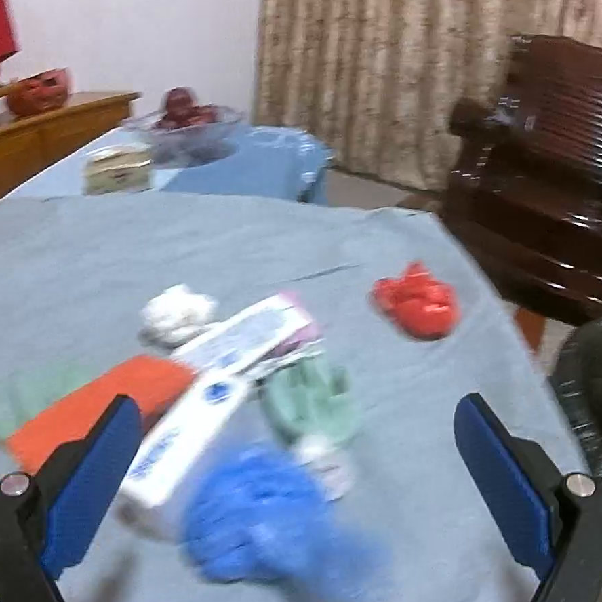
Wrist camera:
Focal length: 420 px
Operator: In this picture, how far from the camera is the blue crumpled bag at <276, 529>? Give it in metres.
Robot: 0.181 metres
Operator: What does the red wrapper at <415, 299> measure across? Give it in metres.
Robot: 0.060 metres
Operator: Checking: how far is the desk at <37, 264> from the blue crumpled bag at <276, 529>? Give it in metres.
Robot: 0.452 metres
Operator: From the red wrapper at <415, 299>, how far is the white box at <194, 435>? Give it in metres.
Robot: 0.244 metres
